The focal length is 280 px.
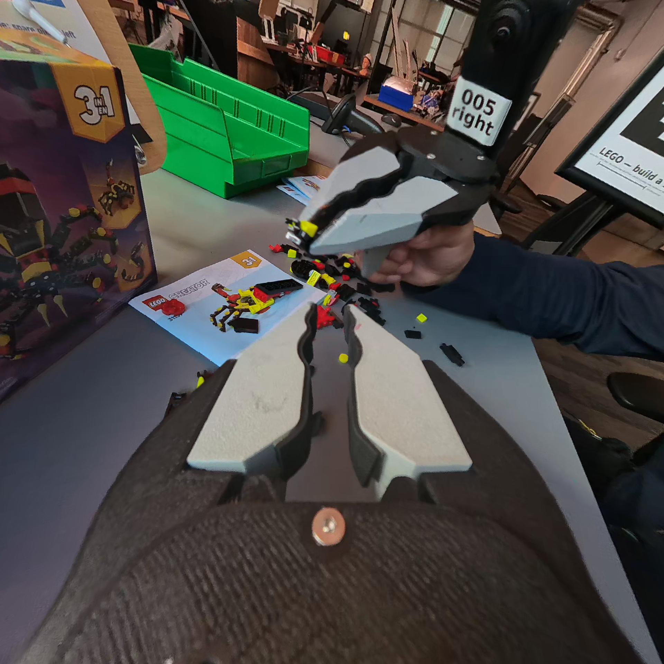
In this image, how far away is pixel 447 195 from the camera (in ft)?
0.548

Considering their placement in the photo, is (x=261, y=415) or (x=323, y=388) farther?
(x=323, y=388)

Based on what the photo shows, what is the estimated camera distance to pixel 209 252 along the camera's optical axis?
11.42 inches

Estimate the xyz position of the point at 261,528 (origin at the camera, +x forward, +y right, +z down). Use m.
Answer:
(0.049, -0.012, 0.035)

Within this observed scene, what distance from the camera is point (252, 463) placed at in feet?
0.211

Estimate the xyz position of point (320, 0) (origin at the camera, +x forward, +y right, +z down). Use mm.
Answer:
(4553, -195, -5423)

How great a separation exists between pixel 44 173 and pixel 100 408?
0.397 ft

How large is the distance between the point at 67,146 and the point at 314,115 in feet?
2.967

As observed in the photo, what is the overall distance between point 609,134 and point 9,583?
92.6 centimetres

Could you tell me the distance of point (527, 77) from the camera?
0.517ft

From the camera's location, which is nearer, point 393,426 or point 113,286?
point 393,426

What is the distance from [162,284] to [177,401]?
0.122m

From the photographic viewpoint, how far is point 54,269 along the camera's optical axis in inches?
5.82

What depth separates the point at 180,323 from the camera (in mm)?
211

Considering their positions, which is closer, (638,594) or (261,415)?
(261,415)

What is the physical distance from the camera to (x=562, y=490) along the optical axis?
20.5 centimetres

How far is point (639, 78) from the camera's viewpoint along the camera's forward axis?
0.490 meters
